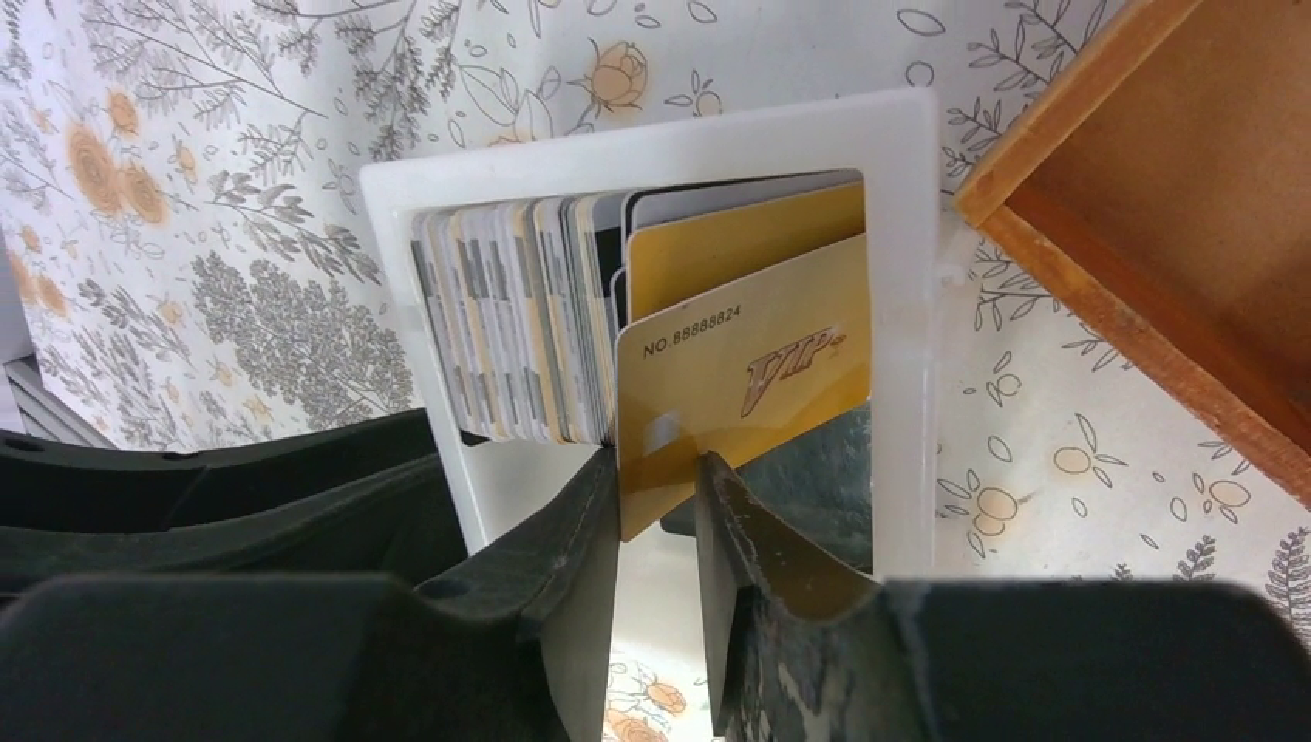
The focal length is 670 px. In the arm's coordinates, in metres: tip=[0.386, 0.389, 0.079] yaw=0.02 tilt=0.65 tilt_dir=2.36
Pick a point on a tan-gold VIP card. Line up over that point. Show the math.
Tan-gold VIP card: at (742, 371)
Going straight down, the gripper lands at: (658, 460)
Error right in the picture ≈ 0.016 m
Error up in the picture ≈ 0.023 m
Picture right, in the arm's axes = (cos(yaw), sin(yaw)) = (cos(0.02), sin(0.02)) = (1.000, 0.020)
Picture up, in the arm's axes = (-sin(yaw), cos(yaw)) = (-0.020, 1.000)
Move = error right × picture right + error up × picture up = 0.016 × (1.000, 0.020) + 0.023 × (-0.020, 1.000) = (0.016, 0.023) m
Target = tip + move = (0.386, 0.389) + (0.016, 0.023) = (0.402, 0.412) m
Distance to move = √(0.016² + 0.023²) = 0.028 m
Lined up before moving (within 0.02 m)? 0.028 ≥ 0.02, so no
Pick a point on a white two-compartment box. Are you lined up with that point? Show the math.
White two-compartment box: at (650, 139)
Going straight down, the gripper lands at: (658, 460)
Error right in the picture ≈ 0.001 m
Error up in the picture ≈ 0.068 m
Picture right, in the arm's axes = (cos(yaw), sin(yaw)) = (cos(0.02), sin(0.02)) = (1.000, 0.020)
Picture up, in the arm's axes = (-sin(yaw), cos(yaw)) = (-0.020, 1.000)
Move = error right × picture right + error up × picture up = 0.001 × (1.000, 0.020) + 0.068 × (-0.020, 1.000) = (0.000, 0.068) m
Target = tip + move = (0.386, 0.389) + (0.000, 0.068) = (0.386, 0.457) m
Distance to move = √(0.000² + 0.068²) = 0.068 m
Lined up (within 0.02 m)? 0.068 ≥ 0.02, so no
